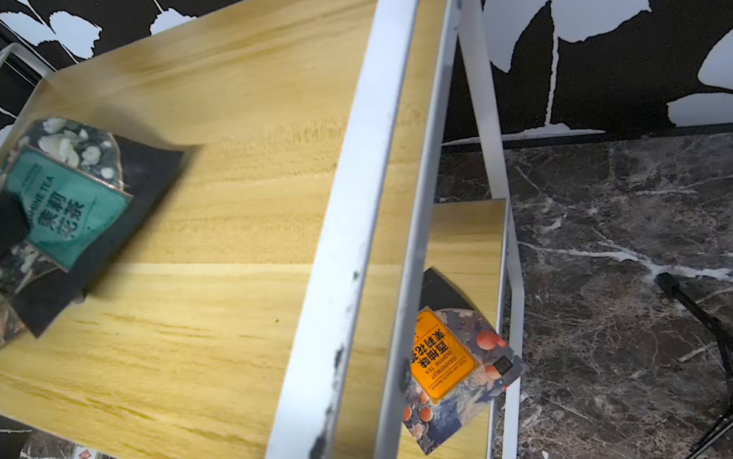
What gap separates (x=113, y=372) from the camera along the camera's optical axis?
11.9 cm

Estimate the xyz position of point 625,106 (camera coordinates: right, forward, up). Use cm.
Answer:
(28.1, 48.1, 12.1)

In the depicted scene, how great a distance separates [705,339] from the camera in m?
0.355

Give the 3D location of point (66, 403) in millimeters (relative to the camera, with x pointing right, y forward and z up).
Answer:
(-101, 120, -55)

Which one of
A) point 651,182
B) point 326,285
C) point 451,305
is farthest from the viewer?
point 651,182

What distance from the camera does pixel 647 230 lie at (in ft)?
1.369

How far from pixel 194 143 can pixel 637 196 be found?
17.35 inches

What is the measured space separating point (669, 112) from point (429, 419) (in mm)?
432

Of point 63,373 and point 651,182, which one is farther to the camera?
point 651,182

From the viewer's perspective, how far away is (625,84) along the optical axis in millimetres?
461

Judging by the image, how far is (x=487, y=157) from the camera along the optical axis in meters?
0.268

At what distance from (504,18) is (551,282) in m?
0.250

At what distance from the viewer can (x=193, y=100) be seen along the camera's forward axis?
0.592 feet

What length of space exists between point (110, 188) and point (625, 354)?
414 millimetres

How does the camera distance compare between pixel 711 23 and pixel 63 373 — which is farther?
pixel 711 23

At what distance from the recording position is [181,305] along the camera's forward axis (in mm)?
122

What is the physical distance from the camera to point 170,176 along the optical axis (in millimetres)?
157

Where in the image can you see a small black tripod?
(730, 381)
